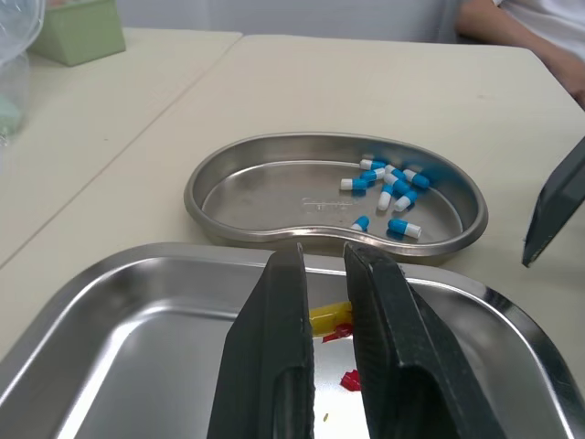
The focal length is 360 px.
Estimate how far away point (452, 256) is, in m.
0.20
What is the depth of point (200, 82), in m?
0.41
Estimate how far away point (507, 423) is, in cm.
13.3
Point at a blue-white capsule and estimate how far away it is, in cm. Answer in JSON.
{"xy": [419, 180], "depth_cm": 25.0}
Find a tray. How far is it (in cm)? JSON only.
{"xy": [265, 189], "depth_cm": 25.4}
